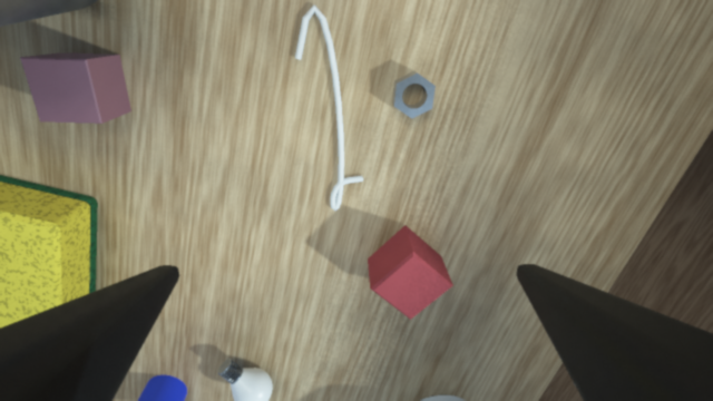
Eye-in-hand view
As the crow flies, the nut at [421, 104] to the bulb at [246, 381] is 0.211 m.
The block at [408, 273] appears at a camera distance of 0.208 m.
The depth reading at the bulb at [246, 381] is 0.259 m.
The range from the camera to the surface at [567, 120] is 0.208 m.
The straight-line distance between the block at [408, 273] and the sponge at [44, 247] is 0.186 m.
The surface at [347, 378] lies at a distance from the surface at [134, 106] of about 0.227 m.
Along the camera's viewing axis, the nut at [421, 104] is 0.196 m out.
